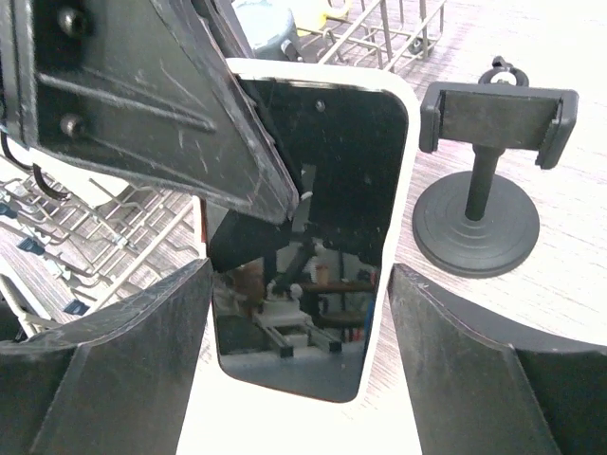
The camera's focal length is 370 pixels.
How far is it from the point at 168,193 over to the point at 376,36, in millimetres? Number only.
351
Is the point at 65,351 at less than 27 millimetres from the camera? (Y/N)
N.
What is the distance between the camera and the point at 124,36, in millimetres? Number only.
102
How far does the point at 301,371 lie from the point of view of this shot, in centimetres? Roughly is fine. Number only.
16
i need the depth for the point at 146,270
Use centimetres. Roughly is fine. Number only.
43
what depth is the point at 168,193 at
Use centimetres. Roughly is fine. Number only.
48
